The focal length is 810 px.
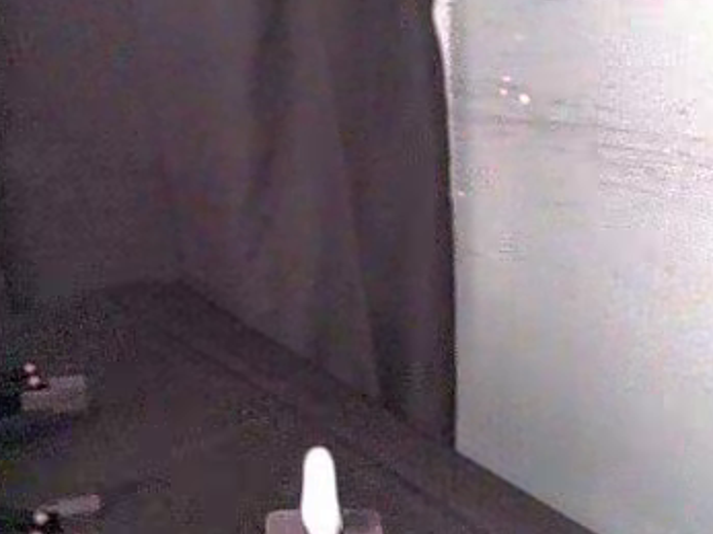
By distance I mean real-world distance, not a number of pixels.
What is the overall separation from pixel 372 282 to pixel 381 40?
0.904 feet

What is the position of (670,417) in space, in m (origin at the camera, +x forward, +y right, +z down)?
(0.793, 0.290, 0.140)

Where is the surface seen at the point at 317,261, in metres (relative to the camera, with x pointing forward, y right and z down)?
(0.935, -0.047, -0.007)

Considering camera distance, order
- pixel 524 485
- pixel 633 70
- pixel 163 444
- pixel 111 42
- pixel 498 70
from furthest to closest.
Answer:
pixel 524 485, pixel 498 70, pixel 111 42, pixel 633 70, pixel 163 444

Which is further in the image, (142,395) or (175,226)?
(175,226)

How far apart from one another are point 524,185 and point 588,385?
213mm

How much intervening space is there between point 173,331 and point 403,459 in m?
0.303

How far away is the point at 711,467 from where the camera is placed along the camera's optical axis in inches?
30.54

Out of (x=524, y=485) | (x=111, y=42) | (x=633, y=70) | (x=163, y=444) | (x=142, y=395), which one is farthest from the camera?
(x=524, y=485)

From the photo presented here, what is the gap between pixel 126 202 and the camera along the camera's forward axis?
84.8cm

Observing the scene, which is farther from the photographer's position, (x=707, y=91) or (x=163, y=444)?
(x=707, y=91)

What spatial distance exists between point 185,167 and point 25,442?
36.4cm

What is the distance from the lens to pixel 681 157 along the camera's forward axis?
2.334 ft

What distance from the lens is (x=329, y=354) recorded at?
0.977 metres

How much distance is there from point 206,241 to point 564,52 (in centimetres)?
42.1

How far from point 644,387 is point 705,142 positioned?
0.805 ft

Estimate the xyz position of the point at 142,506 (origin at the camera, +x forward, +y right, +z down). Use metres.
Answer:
(0.524, -0.140, 0.157)

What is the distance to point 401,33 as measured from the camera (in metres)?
0.840

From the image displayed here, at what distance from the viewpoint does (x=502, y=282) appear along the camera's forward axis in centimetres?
91.1

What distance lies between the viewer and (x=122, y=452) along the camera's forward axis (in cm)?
58.1

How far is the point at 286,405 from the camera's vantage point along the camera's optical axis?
2.084 feet

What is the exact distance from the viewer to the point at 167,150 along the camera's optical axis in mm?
847

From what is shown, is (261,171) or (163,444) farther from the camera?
(261,171)
